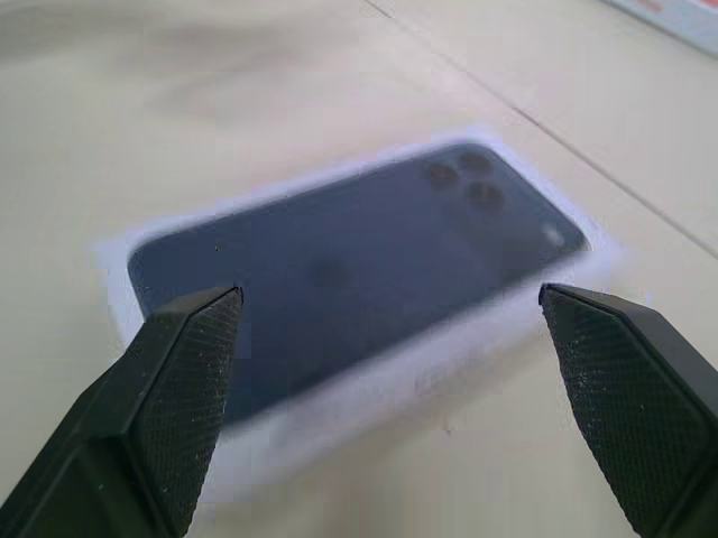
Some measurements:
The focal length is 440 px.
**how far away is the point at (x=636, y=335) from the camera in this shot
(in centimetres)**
7.0 centimetres

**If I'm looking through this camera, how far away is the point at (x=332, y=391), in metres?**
0.133 metres

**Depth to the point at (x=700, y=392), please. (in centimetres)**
5.9 centimetres

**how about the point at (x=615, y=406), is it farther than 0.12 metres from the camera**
nope

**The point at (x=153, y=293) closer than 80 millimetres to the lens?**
nope

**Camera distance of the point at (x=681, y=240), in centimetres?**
22.7 centimetres

